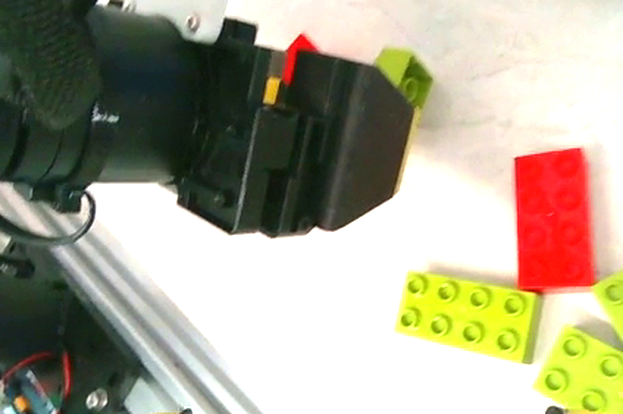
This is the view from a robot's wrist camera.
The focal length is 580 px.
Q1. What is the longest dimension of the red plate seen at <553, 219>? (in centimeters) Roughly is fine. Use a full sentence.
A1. The true length of the red plate seen at <553, 219>, not its pixel size, is 6 centimeters.

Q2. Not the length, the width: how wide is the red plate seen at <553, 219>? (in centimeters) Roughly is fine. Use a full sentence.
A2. The true width of the red plate seen at <553, 219> is 3 centimeters.

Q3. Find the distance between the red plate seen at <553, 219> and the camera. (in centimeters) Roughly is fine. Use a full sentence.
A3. Along the camera's viewing axis, the red plate seen at <553, 219> is 26 centimeters out.

